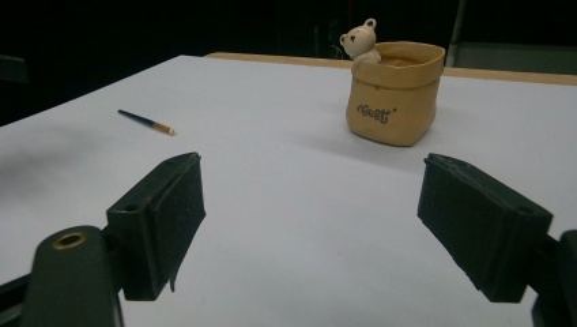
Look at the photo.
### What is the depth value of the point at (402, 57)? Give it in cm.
29.1 cm

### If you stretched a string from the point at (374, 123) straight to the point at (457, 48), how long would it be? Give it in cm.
151.7 cm

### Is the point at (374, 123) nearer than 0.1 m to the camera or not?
Nope

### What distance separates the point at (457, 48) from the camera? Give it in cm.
146.5 cm

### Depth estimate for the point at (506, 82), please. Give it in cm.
36.2 cm

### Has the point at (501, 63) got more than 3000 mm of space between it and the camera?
Nope

